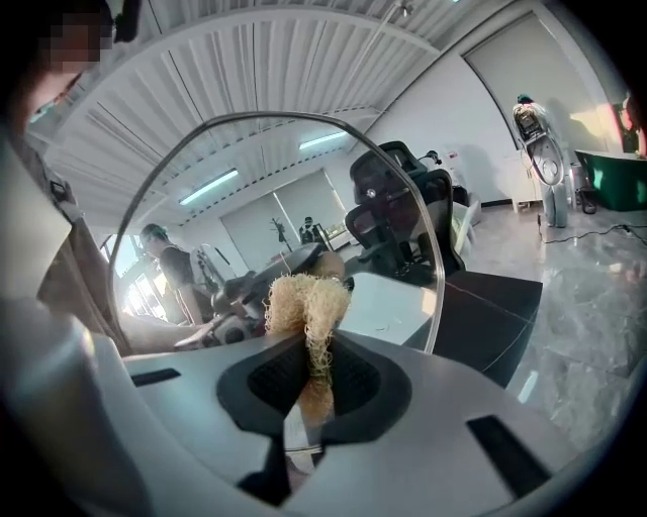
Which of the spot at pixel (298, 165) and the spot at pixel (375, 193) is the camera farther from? My answer is the spot at pixel (298, 165).
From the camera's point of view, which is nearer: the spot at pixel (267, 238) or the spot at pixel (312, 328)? The nearer one is the spot at pixel (312, 328).
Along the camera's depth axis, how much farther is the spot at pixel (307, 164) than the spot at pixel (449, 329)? My estimate is 12.8 feet.
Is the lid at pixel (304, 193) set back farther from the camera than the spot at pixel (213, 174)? yes
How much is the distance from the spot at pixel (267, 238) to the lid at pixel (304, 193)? Somewhere around 5.5 feet.
